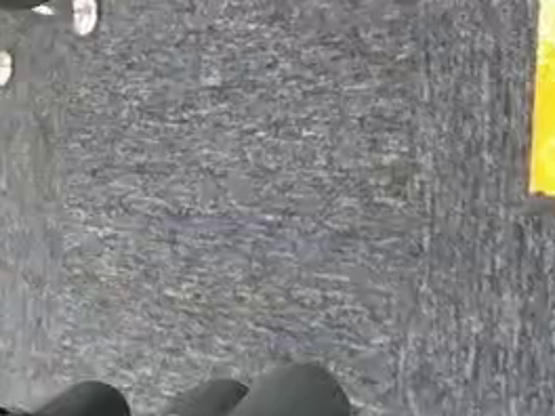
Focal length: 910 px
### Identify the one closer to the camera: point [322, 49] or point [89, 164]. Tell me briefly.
Point [322, 49], I think.

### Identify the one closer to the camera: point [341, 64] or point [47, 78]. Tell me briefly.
Point [341, 64], I think.

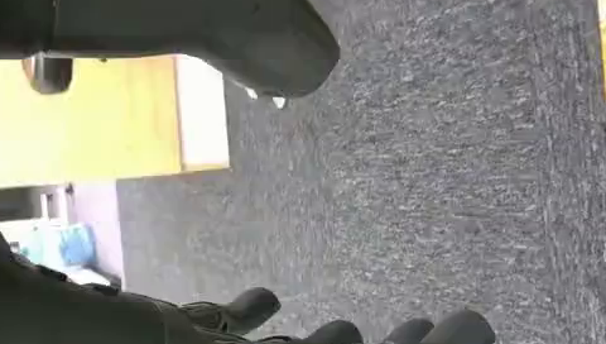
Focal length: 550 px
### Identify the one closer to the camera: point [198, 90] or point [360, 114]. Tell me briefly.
Point [360, 114], I think.

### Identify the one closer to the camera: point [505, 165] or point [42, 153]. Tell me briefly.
Point [505, 165], I think.

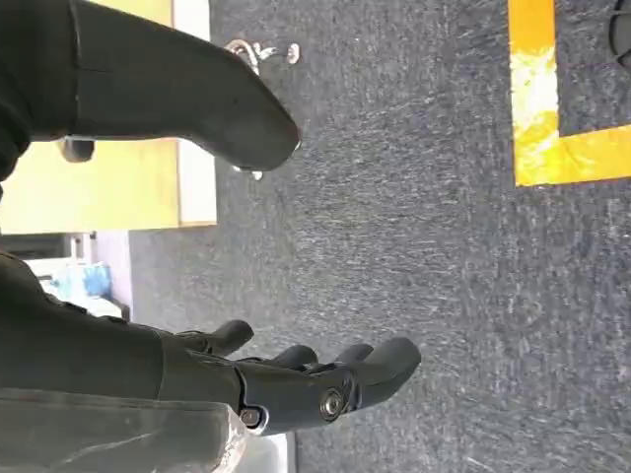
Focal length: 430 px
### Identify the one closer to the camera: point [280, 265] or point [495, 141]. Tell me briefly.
Point [495, 141], I think.

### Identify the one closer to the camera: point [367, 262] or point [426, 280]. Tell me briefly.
Point [426, 280], I think.

